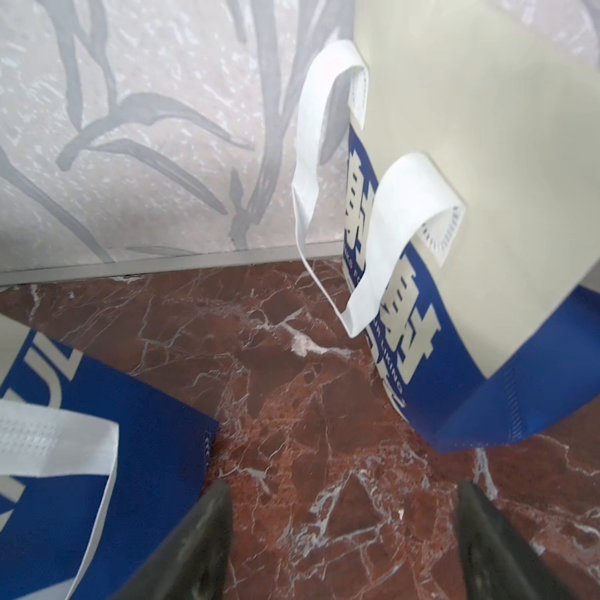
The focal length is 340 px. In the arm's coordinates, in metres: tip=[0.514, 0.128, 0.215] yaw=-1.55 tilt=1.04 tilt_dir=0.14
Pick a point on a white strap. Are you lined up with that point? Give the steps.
White strap: at (417, 196)
Going straight down, the gripper lands at: (391, 518)
Error right in the image ~ 0.030 m
Error up in the image ~ 0.079 m
Image right, in the arm's axes = (cos(yaw), sin(yaw)) = (cos(-1.55), sin(-1.55)) = (0.021, -1.000)
Image up, in the arm's axes = (-sin(yaw), cos(yaw)) = (1.000, 0.021)
Move = error right * image right + error up * image up = 0.030 * (0.021, -1.000) + 0.079 * (1.000, 0.021) = (0.080, -0.028) m
New position = tip + move = (0.514, 0.128) + (0.080, -0.028) = (0.594, 0.100) m
Length of the move = sqrt(0.080**2 + (-0.028)**2) = 0.085 m
Lined up (within 0.02 m)? 0.085 >= 0.02, so no
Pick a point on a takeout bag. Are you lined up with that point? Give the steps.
Takeout bag: at (527, 180)
Going straight down, the gripper lands at: (391, 518)
Error right in the image ~ 0.054 m
Error up in the image ~ 0.060 m
Image right, in the arm's axes = (cos(yaw), sin(yaw)) = (cos(-1.55), sin(-1.55)) = (0.021, -1.000)
Image up, in the arm's axes = (-sin(yaw), cos(yaw)) = (1.000, 0.021)
Move = error right * image right + error up * image up = 0.054 * (0.021, -1.000) + 0.060 * (1.000, 0.021) = (0.061, -0.053) m
New position = tip + move = (0.514, 0.128) + (0.061, -0.053) = (0.575, 0.075) m
Length of the move = sqrt(0.061**2 + (-0.053)**2) = 0.081 m
Lined up (within 0.02 m)? 0.081 >= 0.02, so no
